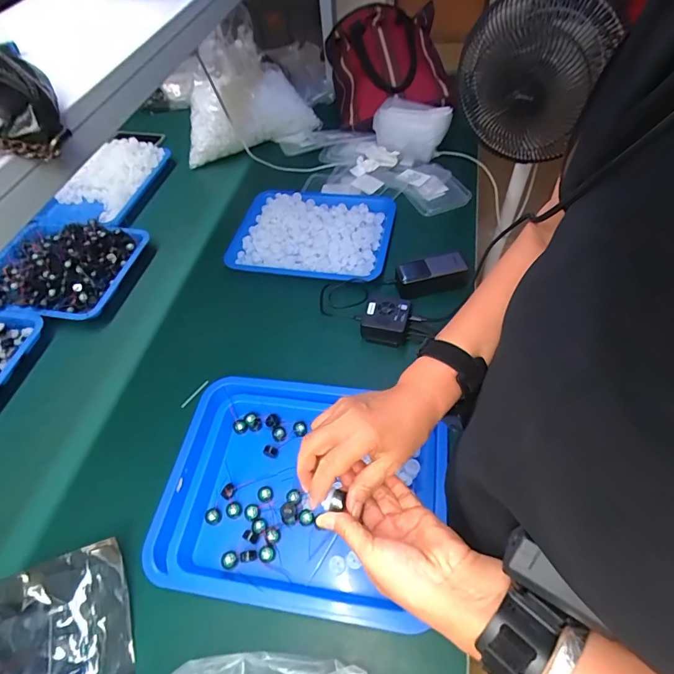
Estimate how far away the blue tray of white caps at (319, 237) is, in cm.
86.1
